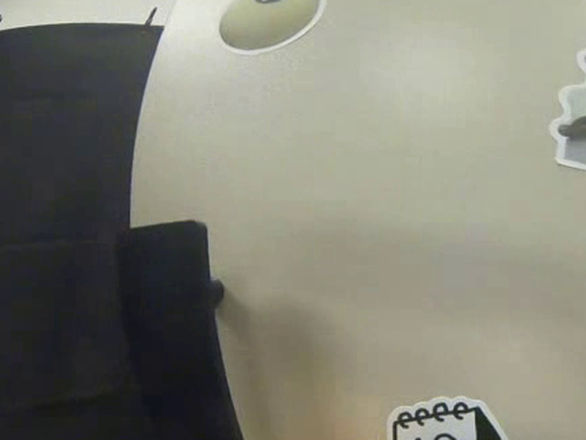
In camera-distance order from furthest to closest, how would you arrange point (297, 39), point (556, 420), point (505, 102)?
point (297, 39) → point (505, 102) → point (556, 420)

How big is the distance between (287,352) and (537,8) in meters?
0.175

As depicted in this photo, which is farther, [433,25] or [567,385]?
[433,25]

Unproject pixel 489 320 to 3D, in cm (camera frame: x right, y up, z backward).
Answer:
(6.1, -3.6, -12.3)

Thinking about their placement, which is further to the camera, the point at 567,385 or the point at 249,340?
the point at 249,340

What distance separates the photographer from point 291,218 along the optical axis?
152 mm

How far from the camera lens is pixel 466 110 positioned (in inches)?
5.49

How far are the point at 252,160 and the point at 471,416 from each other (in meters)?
0.127

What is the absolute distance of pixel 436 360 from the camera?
0.127m

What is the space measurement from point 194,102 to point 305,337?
0.374 feet

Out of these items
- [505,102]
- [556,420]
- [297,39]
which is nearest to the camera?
[556,420]

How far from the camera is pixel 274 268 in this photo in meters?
0.151

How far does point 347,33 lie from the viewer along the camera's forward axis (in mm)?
162

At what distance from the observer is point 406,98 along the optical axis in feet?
0.484

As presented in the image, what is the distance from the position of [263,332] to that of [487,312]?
78 millimetres

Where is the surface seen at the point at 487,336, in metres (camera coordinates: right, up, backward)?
(0.061, -0.042, -0.122)

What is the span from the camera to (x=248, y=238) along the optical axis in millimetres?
155

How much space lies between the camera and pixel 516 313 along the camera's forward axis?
12.0cm

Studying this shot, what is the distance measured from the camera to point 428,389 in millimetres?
126

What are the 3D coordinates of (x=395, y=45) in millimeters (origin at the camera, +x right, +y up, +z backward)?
(31, 76, -154)

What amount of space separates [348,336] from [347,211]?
0.153ft

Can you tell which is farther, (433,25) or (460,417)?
(433,25)

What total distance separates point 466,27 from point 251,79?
0.281 ft
